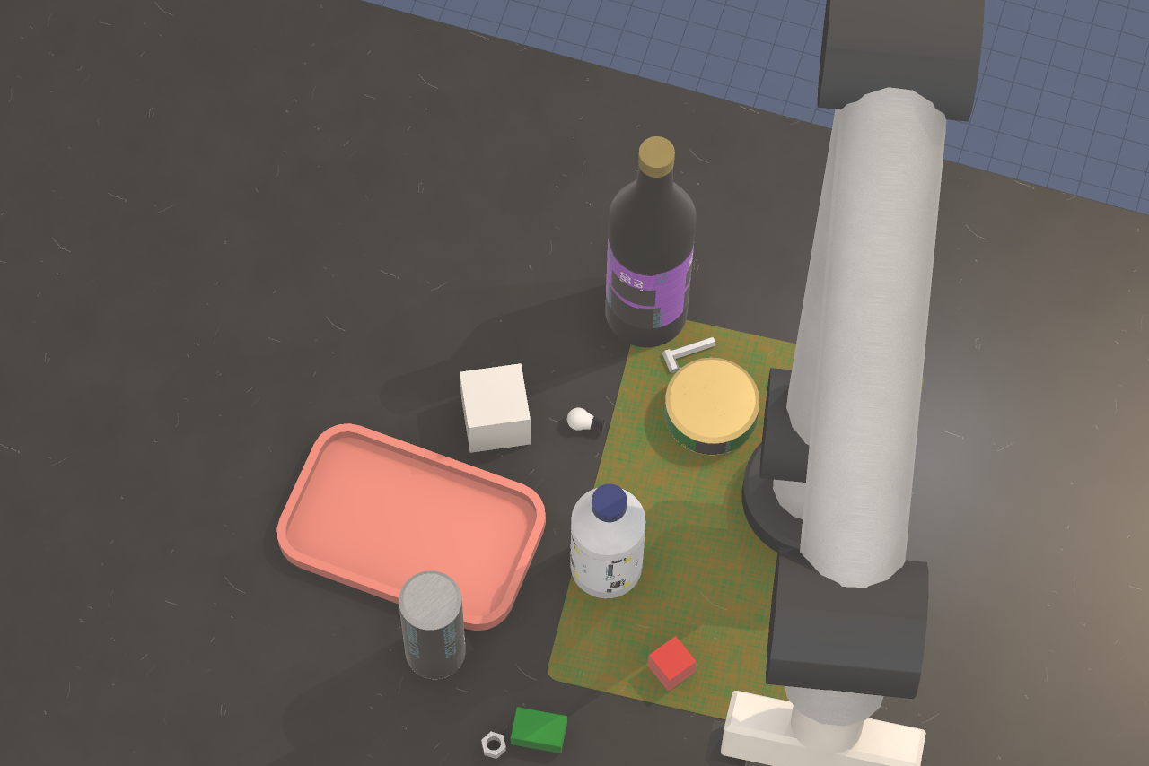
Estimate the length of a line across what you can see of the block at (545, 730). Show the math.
Physical span ≈ 4.4 cm
Endpoints: (513, 725), (564, 734)
Span in the image = √((564 − 513)² + (734 − 725)²) = 52 px
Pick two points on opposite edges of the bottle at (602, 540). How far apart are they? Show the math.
Physical span ≈ 6.2 cm
Endpoints: (571, 540), (644, 540)
Span in the image = 644 − 571 = 73 px
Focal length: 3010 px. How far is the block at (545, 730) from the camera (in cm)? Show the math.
Depth = focal length × physical span ÷ span in the image = 3010 × 4.4 ÷ 52 = 254.7 cm
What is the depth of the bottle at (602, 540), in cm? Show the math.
Depth = focal length × physical span ÷ span in the image = 3010 × 6.2 ÷ 73 = 255.6 cm
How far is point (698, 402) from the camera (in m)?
2.711
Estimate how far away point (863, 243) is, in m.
2.018
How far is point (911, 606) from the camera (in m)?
2.030
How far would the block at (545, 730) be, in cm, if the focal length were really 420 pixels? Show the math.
Depth = focal length × physical span ÷ span in the image = 420 × 4.4 ÷ 52 = 35.5 cm
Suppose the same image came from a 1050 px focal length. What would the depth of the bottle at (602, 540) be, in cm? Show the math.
Depth = focal length × physical span ÷ span in the image = 1050 × 6.2 ÷ 73 = 89.2 cm
